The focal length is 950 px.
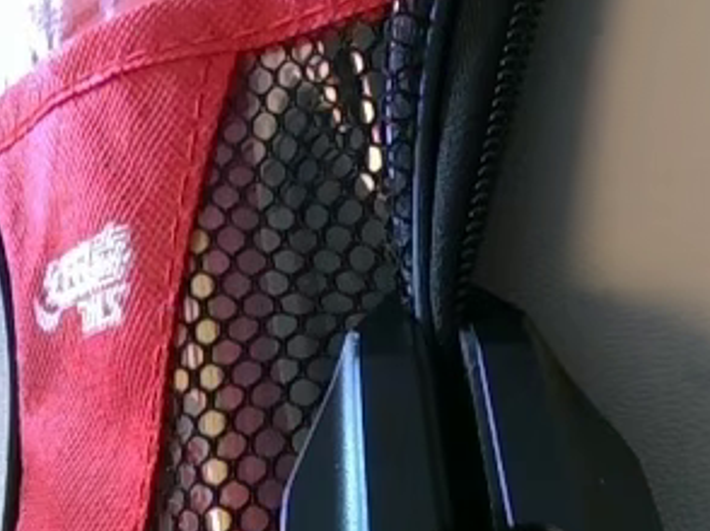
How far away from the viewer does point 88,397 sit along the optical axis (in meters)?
0.148

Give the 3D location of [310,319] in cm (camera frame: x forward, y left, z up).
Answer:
(12.6, 0.6, -0.7)

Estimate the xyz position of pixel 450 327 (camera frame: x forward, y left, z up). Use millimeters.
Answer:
(112, -11, -7)

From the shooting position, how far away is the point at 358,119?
123mm

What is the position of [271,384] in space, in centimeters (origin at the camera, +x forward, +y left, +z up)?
(12.7, 1.1, -1.6)

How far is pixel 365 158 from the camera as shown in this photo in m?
0.123

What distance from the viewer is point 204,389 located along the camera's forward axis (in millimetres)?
132

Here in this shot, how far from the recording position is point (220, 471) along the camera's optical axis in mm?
129

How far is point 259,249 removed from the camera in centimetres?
13.0

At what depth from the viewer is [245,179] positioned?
133 mm

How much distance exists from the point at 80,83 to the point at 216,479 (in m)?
0.067

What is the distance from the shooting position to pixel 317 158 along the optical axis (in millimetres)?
127

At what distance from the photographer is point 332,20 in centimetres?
12.6
